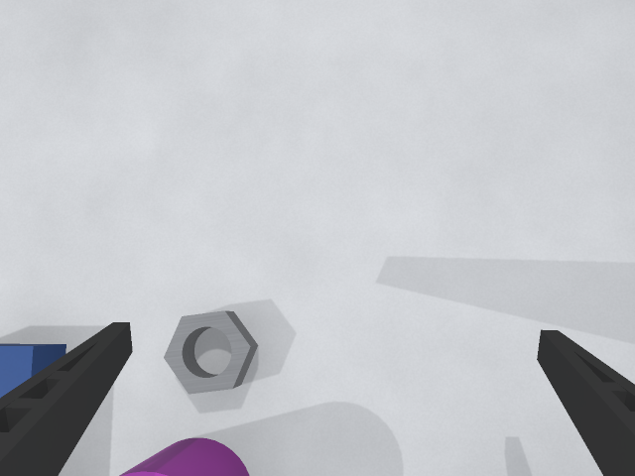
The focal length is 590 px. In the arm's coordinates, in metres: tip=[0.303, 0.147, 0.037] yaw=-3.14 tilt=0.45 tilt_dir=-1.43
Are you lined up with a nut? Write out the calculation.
Nut: pixel (187, 357)
Where the gripper would land: (344, 336)
Offset right in the picture ≈ -0.053 m
Offset up in the picture ≈ -0.008 m
Picture right, in the arm's axes = (cos(yaw), sin(yaw)) = (cos(-3.14), sin(-3.14)) = (-1.000, -0.002)
Picture up, in the arm's axes = (-sin(yaw), cos(yaw)) = (0.002, -1.000)
Move = offset right * picture right + offset up * picture up = -0.053 * (-1.000, -0.002) + (-0.008) * (0.002, -1.000) = (0.053, 0.008) m
Goal = tip + move = (0.303, 0.147) + (0.053, 0.008) = (0.356, 0.155) m
Distance to move = sqrt(0.053^2 + 0.008^2) = 0.054 m
Lined up (within 0.02 m)? 0.054 >= 0.02, so no
